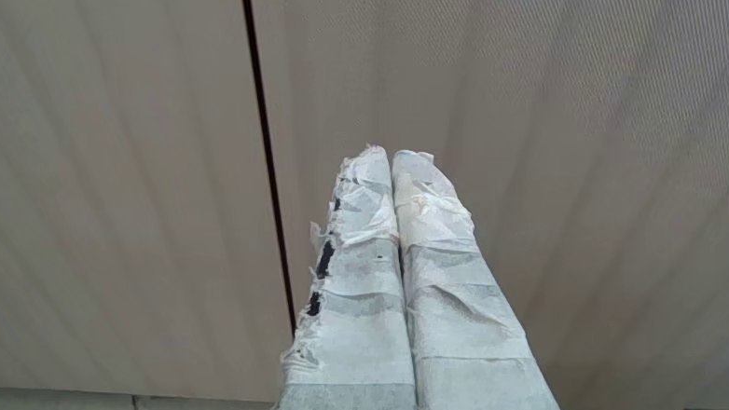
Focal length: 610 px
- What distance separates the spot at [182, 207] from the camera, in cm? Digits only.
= 41.5
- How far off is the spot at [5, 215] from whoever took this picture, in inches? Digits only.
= 17.0
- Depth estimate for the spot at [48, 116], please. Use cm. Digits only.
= 35.2
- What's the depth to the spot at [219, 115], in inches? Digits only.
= 13.7
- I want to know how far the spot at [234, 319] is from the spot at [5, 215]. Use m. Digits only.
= 0.206
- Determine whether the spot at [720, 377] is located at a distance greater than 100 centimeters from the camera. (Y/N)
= N
